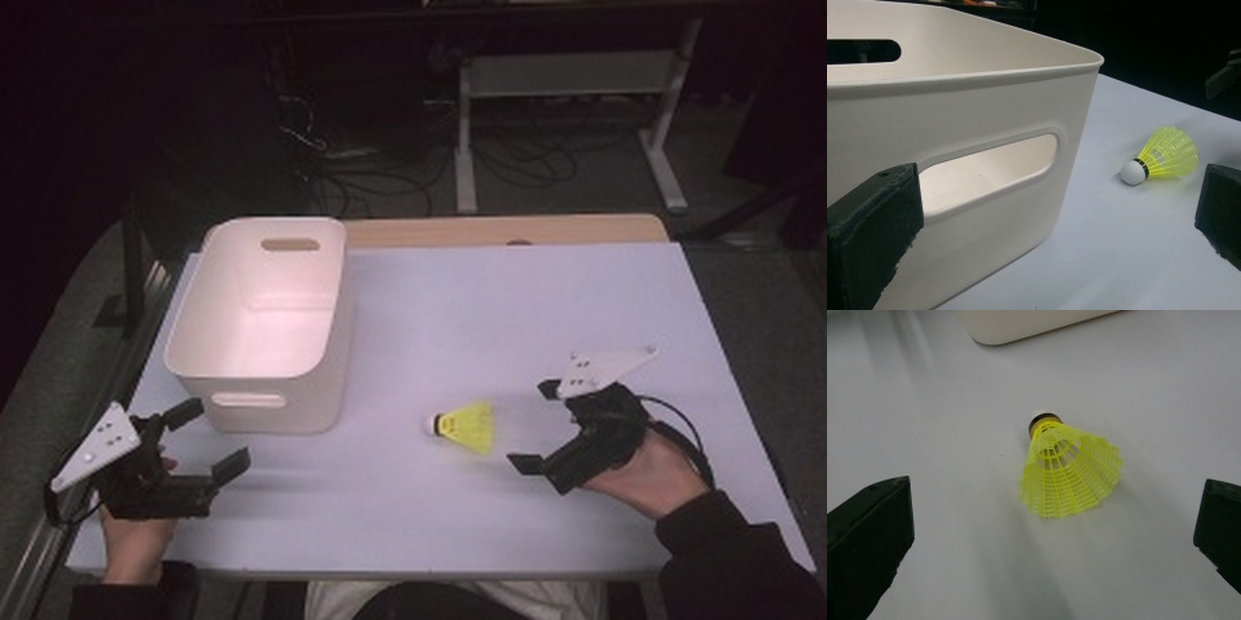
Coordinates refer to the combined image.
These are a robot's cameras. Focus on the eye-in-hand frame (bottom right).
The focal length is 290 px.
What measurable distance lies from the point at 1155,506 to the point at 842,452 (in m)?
0.245

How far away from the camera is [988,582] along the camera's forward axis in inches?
6.80

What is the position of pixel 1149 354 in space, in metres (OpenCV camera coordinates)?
(0.116, -0.111, 0.292)

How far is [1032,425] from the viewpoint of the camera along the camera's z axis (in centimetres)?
21.2

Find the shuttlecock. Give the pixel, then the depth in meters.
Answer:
(1067,468), 0.213 meters

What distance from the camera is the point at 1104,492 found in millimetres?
195

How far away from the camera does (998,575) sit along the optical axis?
0.574 ft

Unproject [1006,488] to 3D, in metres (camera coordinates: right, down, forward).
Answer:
(-0.020, 0.017, 0.208)

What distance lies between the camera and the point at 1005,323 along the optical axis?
280mm

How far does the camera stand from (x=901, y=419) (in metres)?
0.249

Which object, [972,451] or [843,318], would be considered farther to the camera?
[843,318]

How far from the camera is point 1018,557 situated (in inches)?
7.12

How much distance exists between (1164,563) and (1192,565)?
1.6 centimetres

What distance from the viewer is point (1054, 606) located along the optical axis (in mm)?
165

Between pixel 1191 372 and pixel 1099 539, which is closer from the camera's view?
pixel 1099 539

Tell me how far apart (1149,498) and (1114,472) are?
0.037 metres

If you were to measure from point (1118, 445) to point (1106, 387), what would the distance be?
0.224 feet

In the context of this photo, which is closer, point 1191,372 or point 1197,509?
point 1197,509
